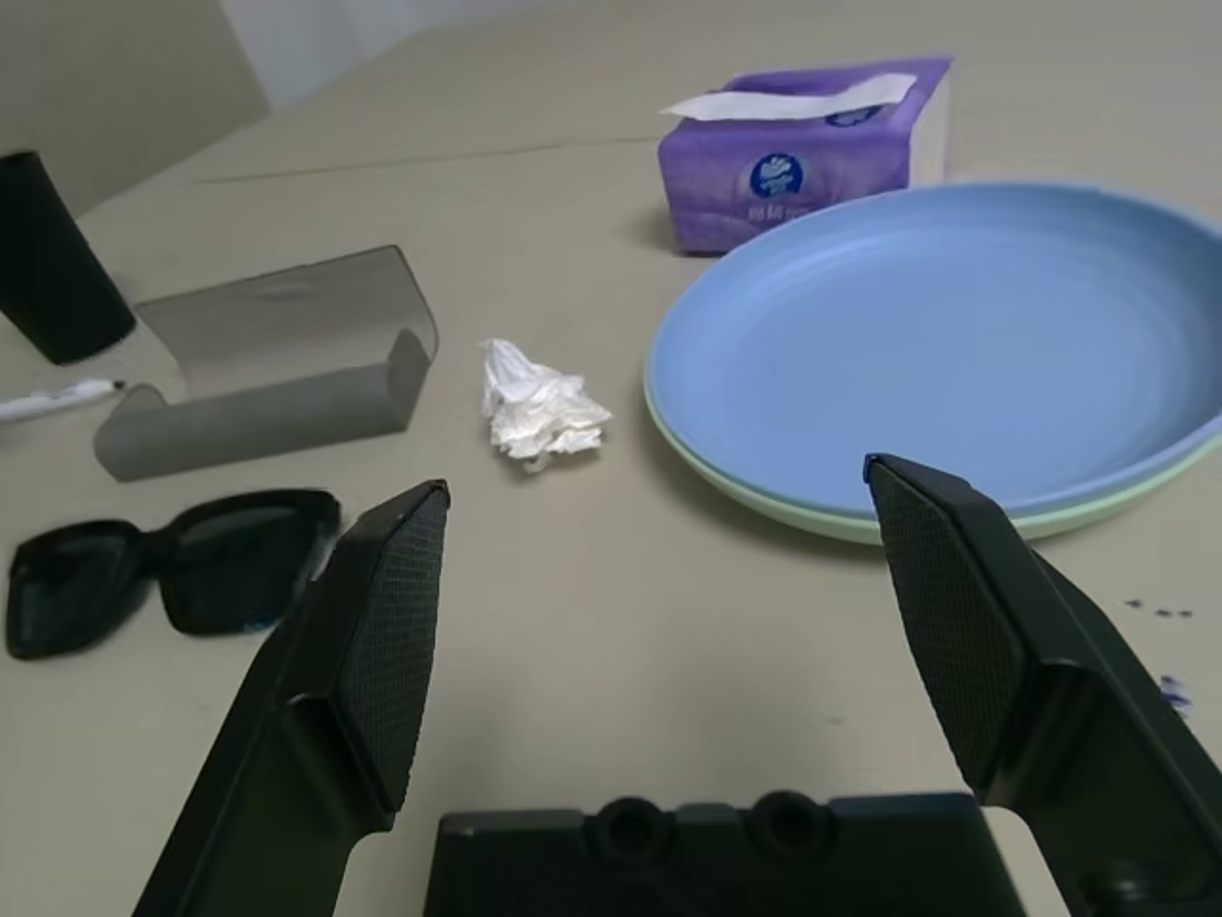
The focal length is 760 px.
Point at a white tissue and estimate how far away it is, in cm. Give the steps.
Location: (541, 411)
Edge pixels: (512, 456), (554, 371)
Size in pixels = √((554 - 512)² + (456 - 371)²) = 95 px
True size ≈ 3.8 cm
Depth = focal length × true size / size in pixels = 760 × 3.8 / 95 = 30.4 cm
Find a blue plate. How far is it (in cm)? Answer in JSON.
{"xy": [1016, 339], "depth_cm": 28.2}
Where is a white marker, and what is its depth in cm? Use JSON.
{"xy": [44, 402], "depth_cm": 42.4}
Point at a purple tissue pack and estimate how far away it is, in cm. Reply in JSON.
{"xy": [739, 172], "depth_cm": 36.5}
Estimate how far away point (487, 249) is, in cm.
45.4
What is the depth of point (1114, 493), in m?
0.203
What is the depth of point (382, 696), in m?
0.092
